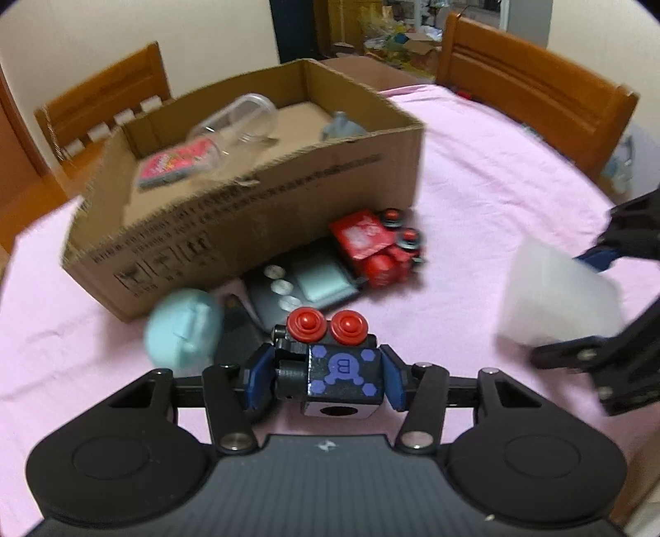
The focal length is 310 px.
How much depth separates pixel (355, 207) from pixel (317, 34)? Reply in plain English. Around 2.679m, I think.
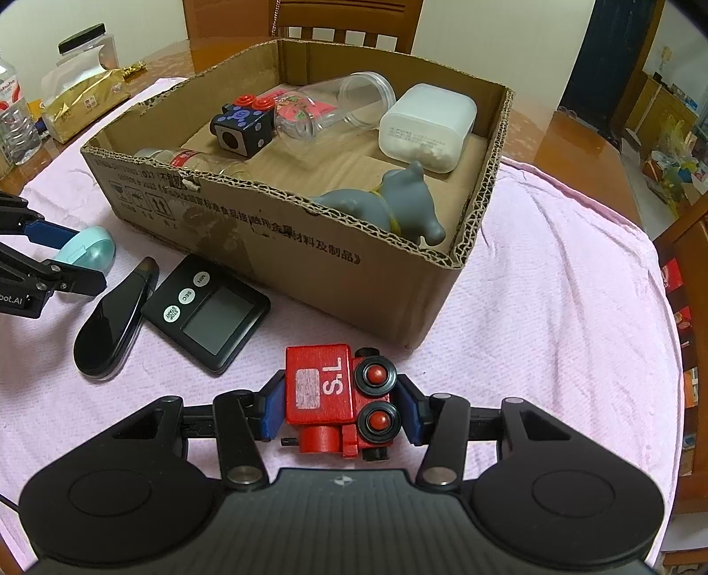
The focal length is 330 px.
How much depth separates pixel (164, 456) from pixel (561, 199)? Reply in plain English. Around 0.192m, I think.
